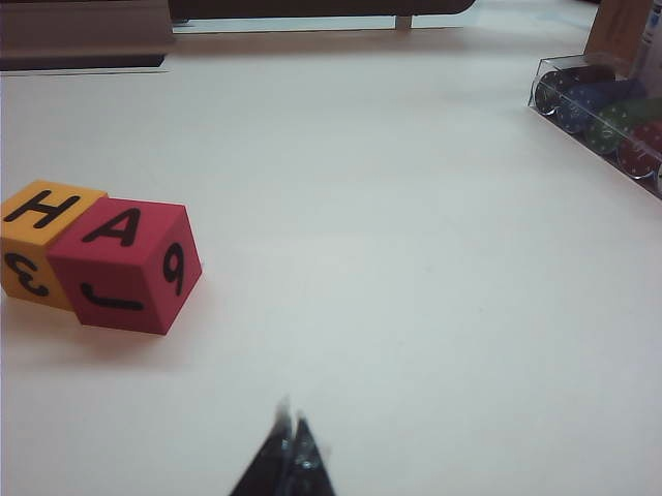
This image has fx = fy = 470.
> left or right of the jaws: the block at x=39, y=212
Left.
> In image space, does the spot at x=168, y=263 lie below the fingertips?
No.
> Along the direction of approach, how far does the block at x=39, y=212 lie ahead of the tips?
Approximately 16.3 cm.
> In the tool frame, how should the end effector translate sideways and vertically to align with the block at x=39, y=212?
15.6 cm left, then 3.7 cm down.
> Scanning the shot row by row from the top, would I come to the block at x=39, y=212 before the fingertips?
Yes.
